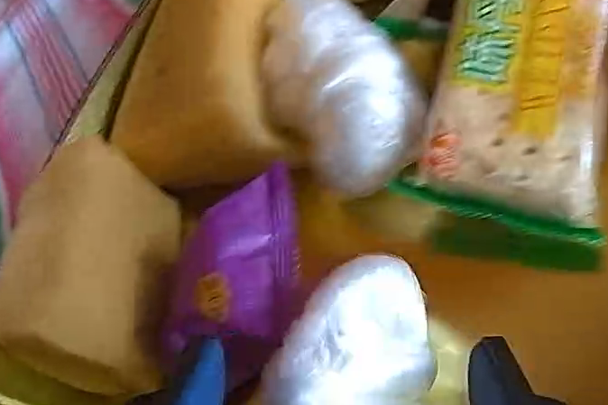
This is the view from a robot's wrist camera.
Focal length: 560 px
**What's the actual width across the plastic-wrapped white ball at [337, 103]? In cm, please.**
4.2 centimeters

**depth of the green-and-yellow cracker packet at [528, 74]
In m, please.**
0.146 meters

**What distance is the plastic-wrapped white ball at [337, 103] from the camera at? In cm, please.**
15.9 centimeters

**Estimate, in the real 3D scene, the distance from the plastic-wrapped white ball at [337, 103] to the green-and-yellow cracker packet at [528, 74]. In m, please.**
0.055 meters

